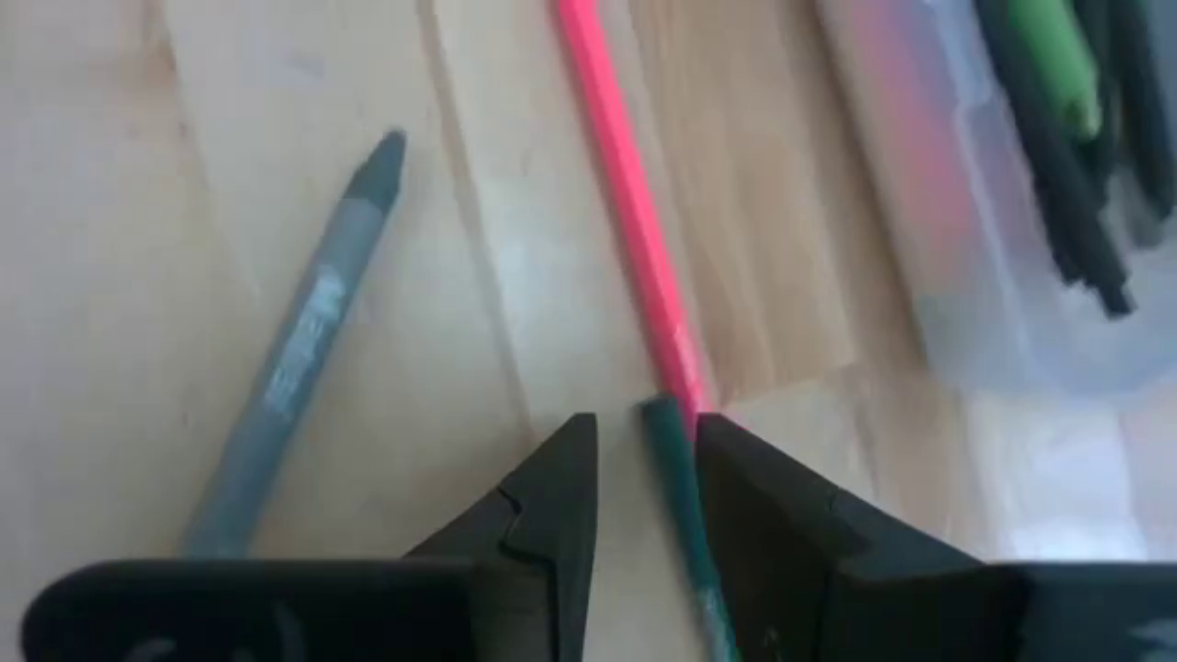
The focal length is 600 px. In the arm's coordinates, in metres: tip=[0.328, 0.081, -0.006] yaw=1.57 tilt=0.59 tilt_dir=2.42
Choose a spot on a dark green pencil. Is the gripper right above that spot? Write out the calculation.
Dark green pencil: at (666, 458)
Spot straight below the gripper: (618, 432)
Error right in the image: about 0.010 m
Error up in the image: about -0.005 m
Image right, in the arm's axes = (cos(yaw), sin(yaw)) = (cos(1.57), sin(1.57)) = (0.001, 1.000)
Image up, in the arm's axes = (-sin(yaw), cos(yaw)) = (-1.000, 0.001)
Move = error right * image right + error up * image up = 0.010 * (0.001, 1.000) + (-0.005) * (-1.000, 0.001) = (0.005, 0.010) m
New position = tip + move = (0.328, 0.081) + (0.005, 0.010) = (0.333, 0.091) m
Length of the move = sqrt(0.005^2 + 0.010^2) = 0.011 m
Lined up (within 0.02 m)? 0.011 < 0.02, so yes
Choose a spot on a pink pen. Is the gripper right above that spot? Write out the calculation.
Pink pen: at (626, 184)
Spot straight below the gripper: (618, 432)
Error right in the image: about 0.002 m
Error up in the image: about 0.051 m
Image right, in the arm's axes = (cos(yaw), sin(yaw)) = (cos(1.57), sin(1.57)) = (0.001, 1.000)
Image up, in the arm's axes = (-sin(yaw), cos(yaw)) = (-1.000, 0.001)
Move = error right * image right + error up * image up = 0.002 * (0.001, 1.000) + 0.051 * (-1.000, 0.001) = (-0.051, 0.002) m
New position = tip + move = (0.328, 0.081) + (-0.051, 0.002) = (0.277, 0.083) m
Length of the move = sqrt((-0.051)^2 + 0.002^2) = 0.051 m
Lined up (within 0.02 m)? 0.051 >= 0.02, so no
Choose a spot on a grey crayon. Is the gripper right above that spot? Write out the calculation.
Grey crayon: at (295, 359)
Spot straight below the gripper: (618, 432)
Error right in the image: about -0.059 m
Error up in the image: about 0.014 m
Image right, in the arm's axes = (cos(yaw), sin(yaw)) = (cos(1.57), sin(1.57)) = (0.001, 1.000)
Image up, in the arm's axes = (-sin(yaw), cos(yaw)) = (-1.000, 0.001)
Move = error right * image right + error up * image up = -0.059 * (0.001, 1.000) + 0.014 * (-1.000, 0.001) = (-0.014, -0.059) m
New position = tip + move = (0.328, 0.081) + (-0.014, -0.059) = (0.314, 0.022) m
Length of the move = sqrt((-0.014)^2 + (-0.059)^2) = 0.061 m
Lined up (within 0.02 m)? 0.061 >= 0.02, so no
